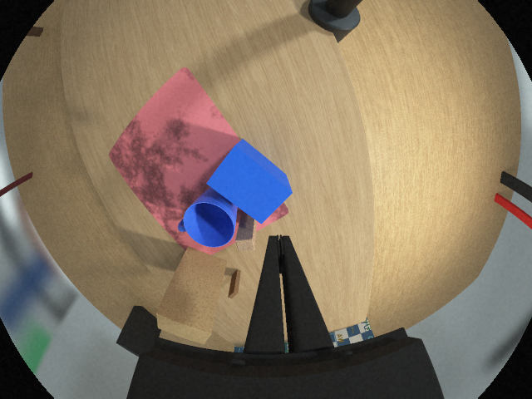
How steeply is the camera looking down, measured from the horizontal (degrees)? About 65°.
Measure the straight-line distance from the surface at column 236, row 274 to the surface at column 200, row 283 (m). About 0.10 m.
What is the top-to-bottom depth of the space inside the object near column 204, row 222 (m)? About 0.08 m.
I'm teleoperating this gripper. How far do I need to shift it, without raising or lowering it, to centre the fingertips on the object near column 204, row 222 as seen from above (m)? About 0.12 m.
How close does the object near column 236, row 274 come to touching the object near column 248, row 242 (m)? About 0.13 m.
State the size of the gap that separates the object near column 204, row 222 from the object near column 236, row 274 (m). About 0.14 m.
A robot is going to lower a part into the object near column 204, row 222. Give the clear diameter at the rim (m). About 0.08 m.
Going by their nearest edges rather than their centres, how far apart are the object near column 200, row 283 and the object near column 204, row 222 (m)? About 0.09 m.
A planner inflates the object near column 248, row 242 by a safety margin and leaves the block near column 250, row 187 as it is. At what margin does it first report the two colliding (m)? About 0.03 m.
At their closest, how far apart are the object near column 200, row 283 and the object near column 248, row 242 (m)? About 0.11 m.
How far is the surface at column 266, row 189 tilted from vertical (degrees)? About 90°.
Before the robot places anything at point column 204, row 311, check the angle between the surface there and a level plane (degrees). About 90°.
